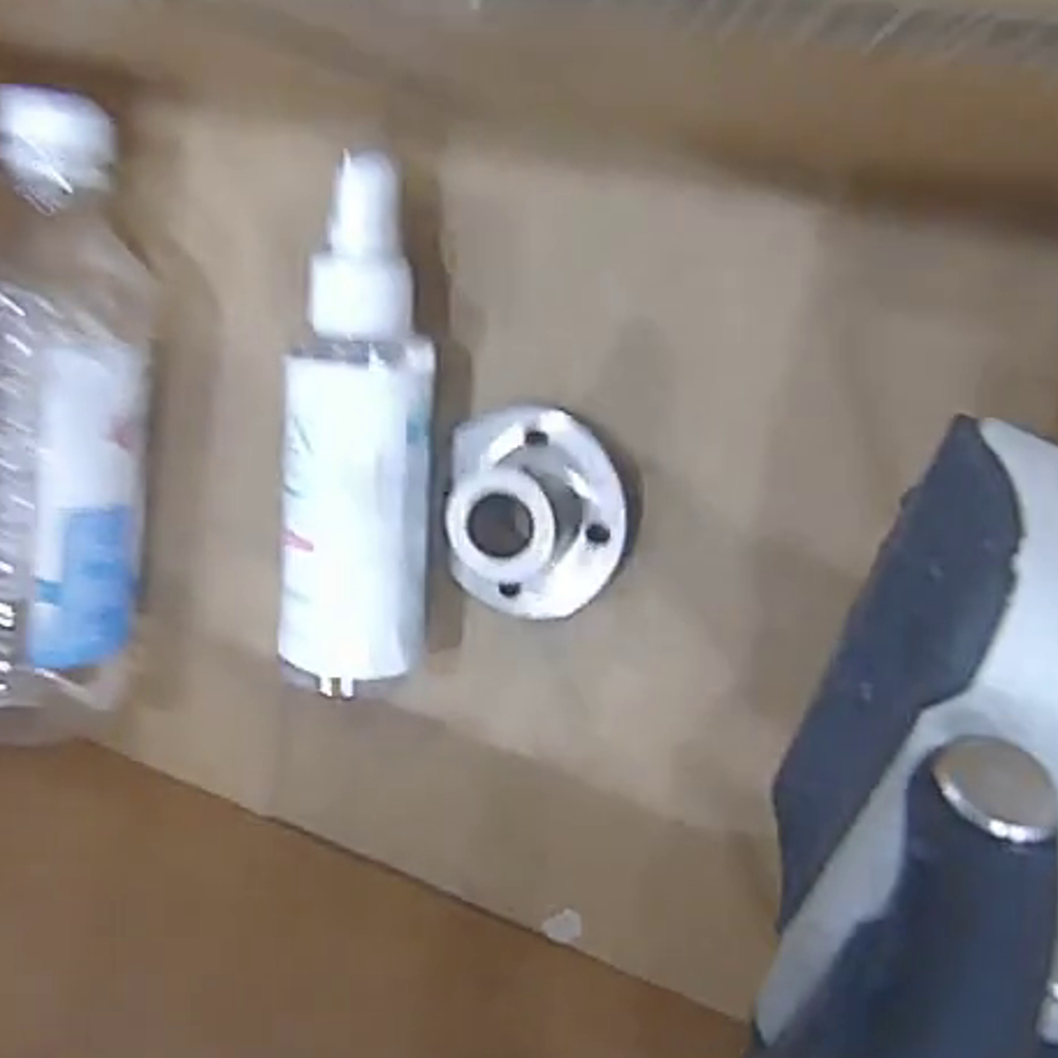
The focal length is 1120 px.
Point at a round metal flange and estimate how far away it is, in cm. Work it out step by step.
Pixel: (532, 488)
Endpoints: (538, 404), (538, 618)
Size in pixels = 618 - 404 = 214 px
Real size ≈ 5.5 cm
Depth = focal length × real size / size in pixels = 1120 × 5.5 / 214 = 28.8 cm
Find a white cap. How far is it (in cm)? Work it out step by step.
Pixel: (358, 274)
Endpoints: (359, 151), (359, 339)
Size in pixels = 339 - 151 = 188 px
Real size ≈ 4.7 cm
Depth = focal length × real size / size in pixels = 1120 × 4.7 / 188 = 28.0 cm
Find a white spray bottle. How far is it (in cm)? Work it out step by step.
Pixel: (358, 386)
Endpoints: (287, 421), (430, 425)
Size in pixels = √((430 - 287)² + (425 - 421)²) = 143 px
Real size ≈ 3.7 cm
Depth = focal length × real size / size in pixels = 1120 × 3.7 / 143 = 29.0 cm
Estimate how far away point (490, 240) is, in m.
0.291
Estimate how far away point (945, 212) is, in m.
0.241
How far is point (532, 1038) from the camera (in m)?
0.279
